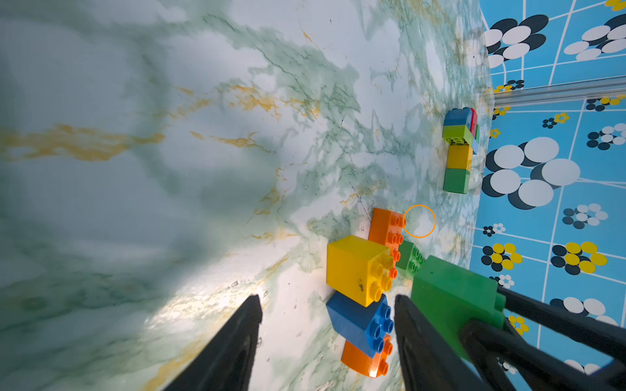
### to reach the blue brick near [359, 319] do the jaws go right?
yes

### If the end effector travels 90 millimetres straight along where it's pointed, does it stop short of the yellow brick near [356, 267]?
no

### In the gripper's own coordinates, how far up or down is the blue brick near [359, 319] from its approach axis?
Just 71 millimetres down.

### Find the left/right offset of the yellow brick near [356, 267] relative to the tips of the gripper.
Just about 24 millimetres to the right.

